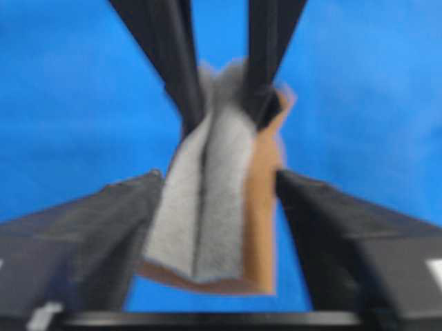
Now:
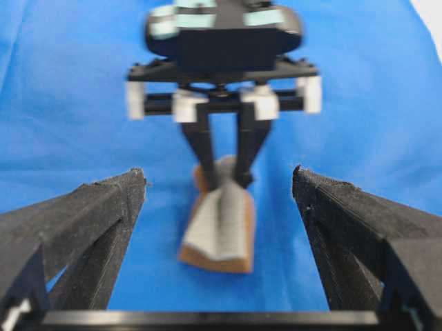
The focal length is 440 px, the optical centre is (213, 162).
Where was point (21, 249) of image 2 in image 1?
on the gripper
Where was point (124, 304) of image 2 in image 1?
hidden
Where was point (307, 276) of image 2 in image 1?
hidden
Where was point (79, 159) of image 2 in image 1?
[43, 109]
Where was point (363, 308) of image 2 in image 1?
on the gripper
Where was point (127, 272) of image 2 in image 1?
hidden
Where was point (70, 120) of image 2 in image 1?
[30, 51]
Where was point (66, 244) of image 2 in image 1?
on the gripper
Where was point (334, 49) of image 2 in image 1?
out of view
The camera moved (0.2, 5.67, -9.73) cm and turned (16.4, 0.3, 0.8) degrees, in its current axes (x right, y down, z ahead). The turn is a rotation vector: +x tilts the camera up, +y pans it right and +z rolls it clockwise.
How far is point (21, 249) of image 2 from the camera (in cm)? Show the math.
In image 1: it moves with the camera, so can't triangulate
Estimated depth ≈ 9.1 cm
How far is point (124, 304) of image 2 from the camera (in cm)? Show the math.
In image 1: hidden, so can't triangulate
Estimated depth ≈ 33.9 cm
